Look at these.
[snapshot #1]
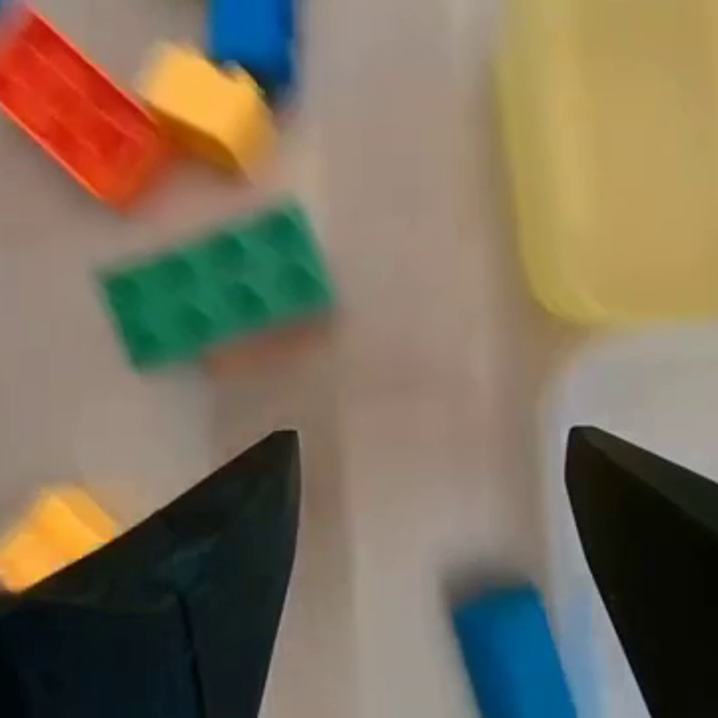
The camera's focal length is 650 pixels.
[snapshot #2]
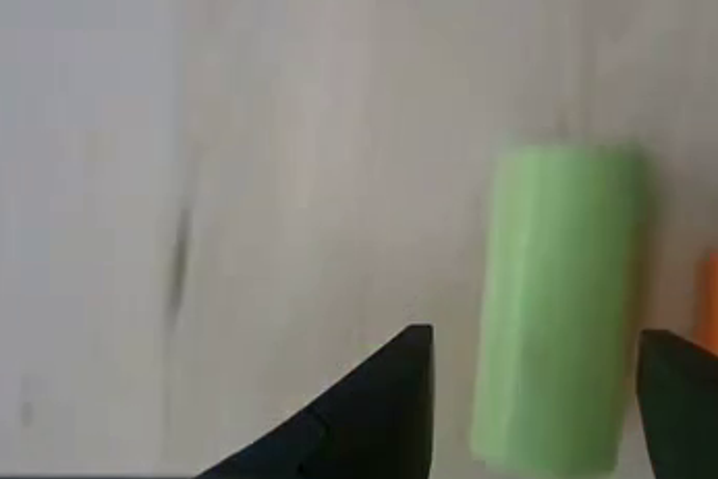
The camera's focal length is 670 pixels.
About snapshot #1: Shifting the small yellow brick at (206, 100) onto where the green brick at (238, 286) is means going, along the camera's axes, 0.5 inches to the right, 2.3 inches down and 0.6 inches back.
